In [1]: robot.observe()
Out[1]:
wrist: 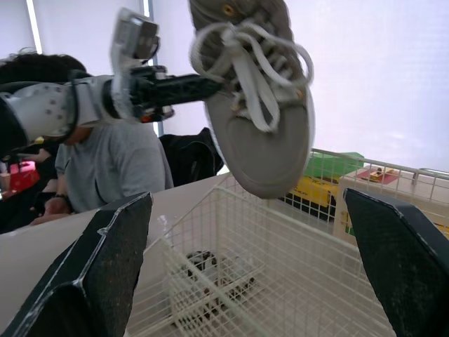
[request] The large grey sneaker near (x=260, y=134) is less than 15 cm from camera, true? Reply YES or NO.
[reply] NO
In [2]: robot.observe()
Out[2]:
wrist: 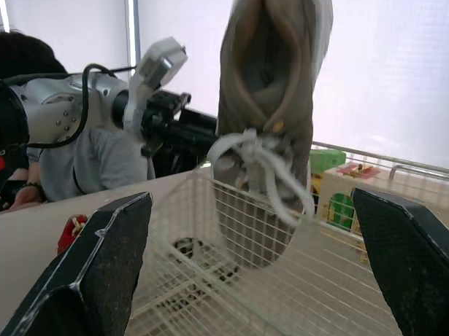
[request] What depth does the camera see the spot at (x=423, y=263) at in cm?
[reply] about 6.4 cm
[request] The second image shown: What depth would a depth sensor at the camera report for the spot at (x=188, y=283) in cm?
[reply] about 37.1 cm
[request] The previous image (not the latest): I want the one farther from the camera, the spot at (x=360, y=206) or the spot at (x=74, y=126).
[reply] the spot at (x=74, y=126)
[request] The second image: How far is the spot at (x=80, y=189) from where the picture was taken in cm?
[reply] about 91.5 cm
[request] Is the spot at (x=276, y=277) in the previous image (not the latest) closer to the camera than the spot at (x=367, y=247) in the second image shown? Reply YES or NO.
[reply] NO
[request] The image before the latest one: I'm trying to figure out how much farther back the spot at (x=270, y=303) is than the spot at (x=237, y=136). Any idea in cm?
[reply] about 15.4 cm
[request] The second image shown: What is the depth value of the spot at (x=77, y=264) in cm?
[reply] about 5.9 cm
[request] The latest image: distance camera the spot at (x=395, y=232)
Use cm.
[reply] about 7.4 cm
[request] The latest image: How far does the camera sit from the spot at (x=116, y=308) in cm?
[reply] about 7.1 cm
